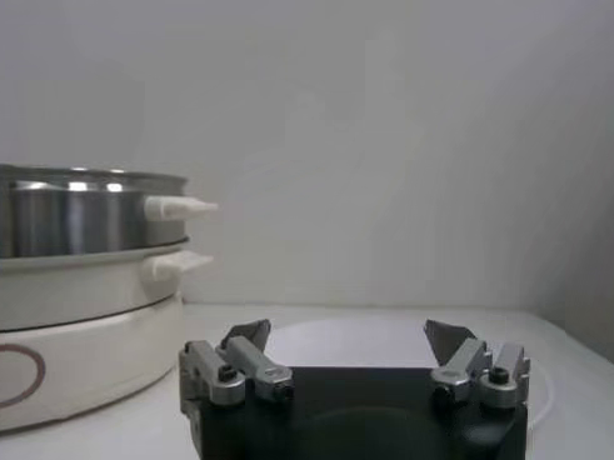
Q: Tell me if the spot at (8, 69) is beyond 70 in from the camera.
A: No.
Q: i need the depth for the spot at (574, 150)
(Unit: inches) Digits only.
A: 27.4
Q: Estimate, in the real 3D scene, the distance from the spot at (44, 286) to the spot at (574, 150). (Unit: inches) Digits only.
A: 31.4
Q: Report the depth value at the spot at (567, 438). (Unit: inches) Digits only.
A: 12.9
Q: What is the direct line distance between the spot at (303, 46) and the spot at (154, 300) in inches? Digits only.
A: 20.5
